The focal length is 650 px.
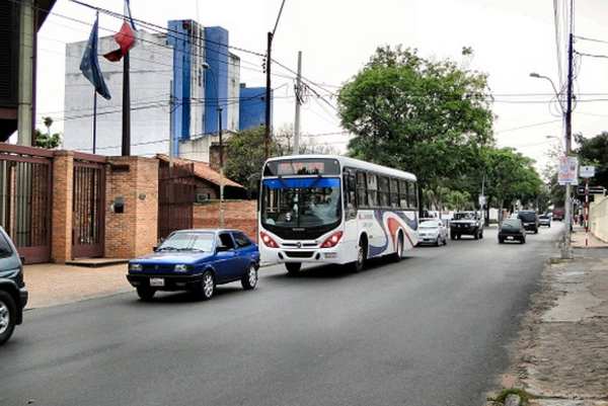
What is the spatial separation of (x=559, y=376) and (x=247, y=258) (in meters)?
9.08

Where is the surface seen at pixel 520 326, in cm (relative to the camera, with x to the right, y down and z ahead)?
(364, 208, 1098)

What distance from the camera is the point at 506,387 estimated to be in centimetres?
700

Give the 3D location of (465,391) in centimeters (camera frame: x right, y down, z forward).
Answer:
(168, 195, 677)

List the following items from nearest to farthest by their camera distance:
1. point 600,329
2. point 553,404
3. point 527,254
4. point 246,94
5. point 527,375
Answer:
1. point 553,404
2. point 527,375
3. point 600,329
4. point 527,254
5. point 246,94

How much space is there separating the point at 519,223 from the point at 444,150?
21.4ft

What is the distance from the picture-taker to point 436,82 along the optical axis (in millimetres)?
43344

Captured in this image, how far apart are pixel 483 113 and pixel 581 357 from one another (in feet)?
125

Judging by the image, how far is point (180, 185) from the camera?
85.5 feet

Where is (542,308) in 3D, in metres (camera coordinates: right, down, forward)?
(4.83, 2.13, 13.20)

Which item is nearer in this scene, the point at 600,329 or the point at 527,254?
the point at 600,329

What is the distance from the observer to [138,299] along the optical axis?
1412 cm

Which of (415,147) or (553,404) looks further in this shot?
(415,147)

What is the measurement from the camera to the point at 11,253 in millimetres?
9352

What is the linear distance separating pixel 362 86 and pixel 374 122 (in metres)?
2.57

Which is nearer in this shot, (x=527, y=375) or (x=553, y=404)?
(x=553, y=404)

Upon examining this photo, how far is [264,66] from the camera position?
29.0 meters

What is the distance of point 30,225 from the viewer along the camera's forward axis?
67.3 feet

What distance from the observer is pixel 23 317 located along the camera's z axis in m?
11.7

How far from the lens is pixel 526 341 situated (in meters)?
9.66

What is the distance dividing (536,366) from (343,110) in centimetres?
3747

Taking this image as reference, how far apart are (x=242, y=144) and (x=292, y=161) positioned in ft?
114

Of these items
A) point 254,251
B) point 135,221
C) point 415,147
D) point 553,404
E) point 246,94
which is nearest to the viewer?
point 553,404
